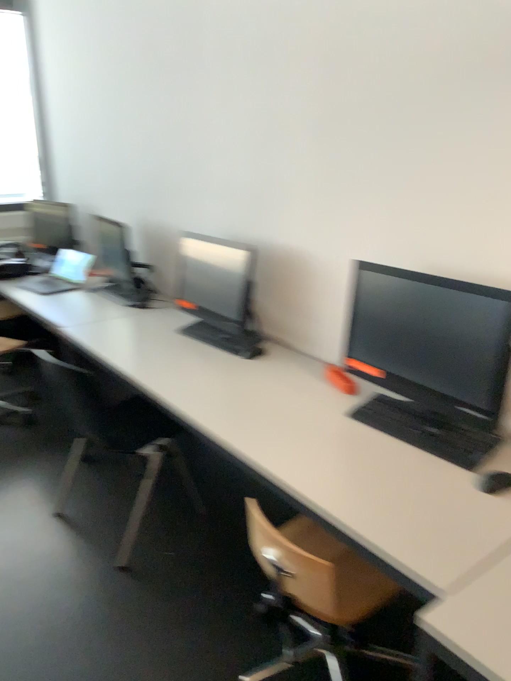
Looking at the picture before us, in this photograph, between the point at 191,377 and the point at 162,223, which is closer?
the point at 191,377

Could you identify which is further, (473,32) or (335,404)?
(335,404)

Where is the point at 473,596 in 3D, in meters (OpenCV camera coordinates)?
(0.44, 0.53, 1.14)

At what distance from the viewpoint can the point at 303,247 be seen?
2.46 metres

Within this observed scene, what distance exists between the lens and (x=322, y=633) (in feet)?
6.30

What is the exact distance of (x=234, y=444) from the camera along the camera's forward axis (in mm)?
1784

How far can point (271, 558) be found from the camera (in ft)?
5.38

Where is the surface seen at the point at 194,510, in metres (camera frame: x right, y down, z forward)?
(-0.27, 0.78, 2.50)

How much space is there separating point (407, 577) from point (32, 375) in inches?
137

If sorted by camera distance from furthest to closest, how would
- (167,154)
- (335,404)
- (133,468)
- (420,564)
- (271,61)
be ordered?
(167,154) > (133,468) > (271,61) > (335,404) > (420,564)

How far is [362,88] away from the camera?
202 cm

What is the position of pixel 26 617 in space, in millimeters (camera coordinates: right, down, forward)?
(-805, 1005, 2002)

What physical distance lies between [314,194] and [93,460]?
1811 mm

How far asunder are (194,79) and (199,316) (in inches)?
48.9

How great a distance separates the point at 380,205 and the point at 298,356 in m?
0.75

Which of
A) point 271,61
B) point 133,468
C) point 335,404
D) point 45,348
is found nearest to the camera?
point 335,404

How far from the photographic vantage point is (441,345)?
1690mm

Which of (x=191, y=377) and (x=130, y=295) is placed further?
(x=130, y=295)

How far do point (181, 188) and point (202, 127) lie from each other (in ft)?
1.39

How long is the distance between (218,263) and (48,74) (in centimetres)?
342

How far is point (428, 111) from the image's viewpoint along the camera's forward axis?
1811 mm

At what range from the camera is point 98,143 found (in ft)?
14.0

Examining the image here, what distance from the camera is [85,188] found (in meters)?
4.68
